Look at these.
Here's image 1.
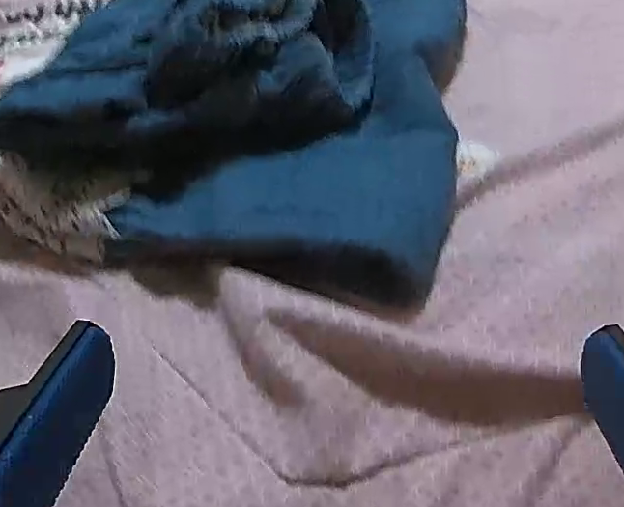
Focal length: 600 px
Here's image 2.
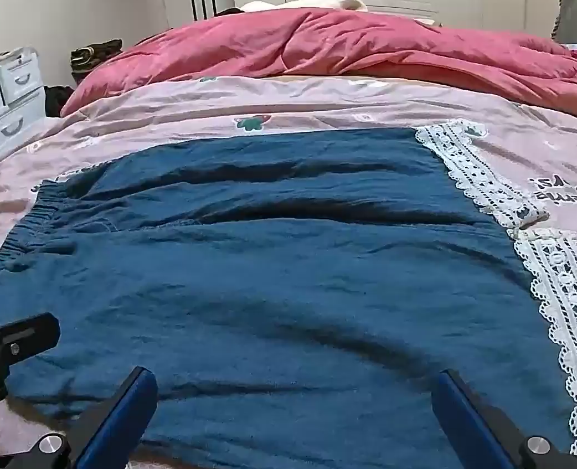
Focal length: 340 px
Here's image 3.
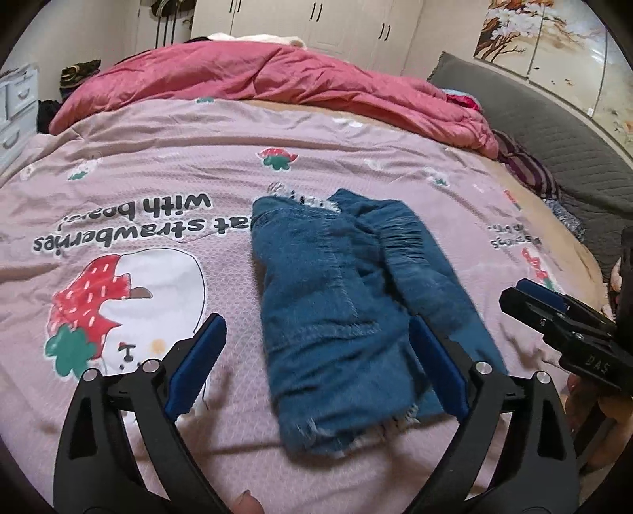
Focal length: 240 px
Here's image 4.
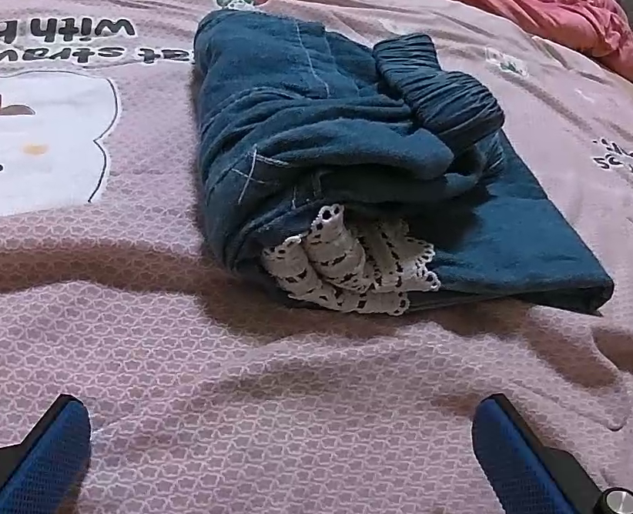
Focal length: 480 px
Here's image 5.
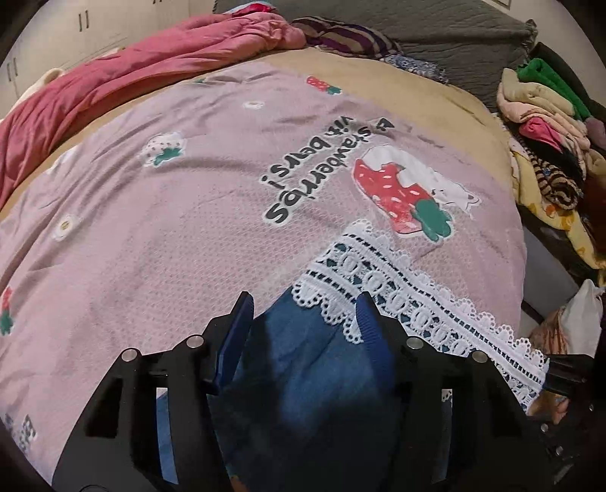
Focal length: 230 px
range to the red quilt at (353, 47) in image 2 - 0.761 m.
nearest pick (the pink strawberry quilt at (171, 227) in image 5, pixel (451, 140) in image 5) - The pink strawberry quilt at (171, 227) in image 5.
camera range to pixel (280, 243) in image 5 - 0.171 m.
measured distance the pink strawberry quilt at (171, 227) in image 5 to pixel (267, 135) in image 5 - 0.150 m.
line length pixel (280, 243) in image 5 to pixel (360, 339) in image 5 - 0.089 m.
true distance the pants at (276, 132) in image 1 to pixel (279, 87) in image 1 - 0.017 m.
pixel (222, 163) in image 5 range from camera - 0.216 m.
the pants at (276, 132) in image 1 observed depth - 0.217 m.
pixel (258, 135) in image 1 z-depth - 0.216 m.
